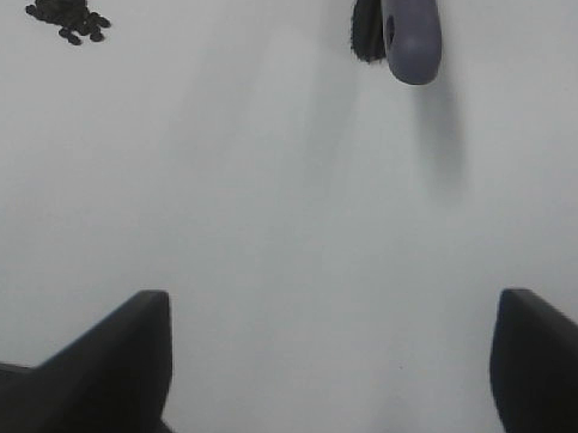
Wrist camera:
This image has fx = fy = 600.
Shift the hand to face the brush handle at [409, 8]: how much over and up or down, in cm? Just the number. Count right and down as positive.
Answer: [+4.4, -4.3]
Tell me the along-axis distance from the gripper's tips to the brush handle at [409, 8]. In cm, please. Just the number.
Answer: 21.2
